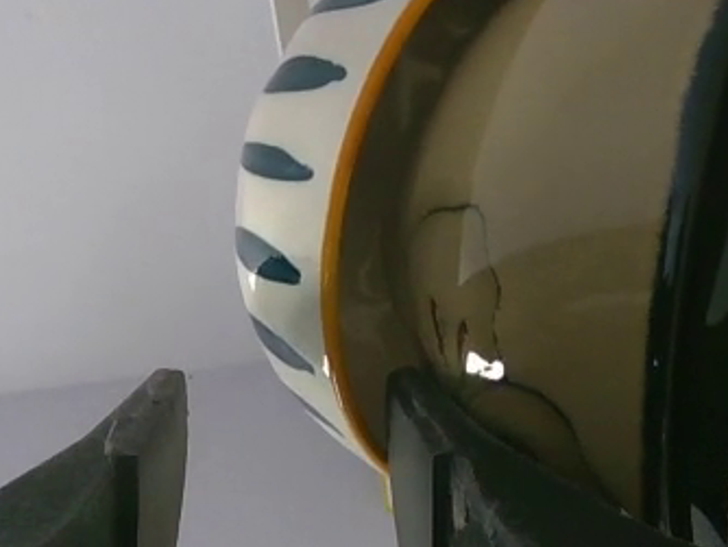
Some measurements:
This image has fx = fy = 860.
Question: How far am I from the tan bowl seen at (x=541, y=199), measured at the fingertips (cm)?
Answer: 6.1

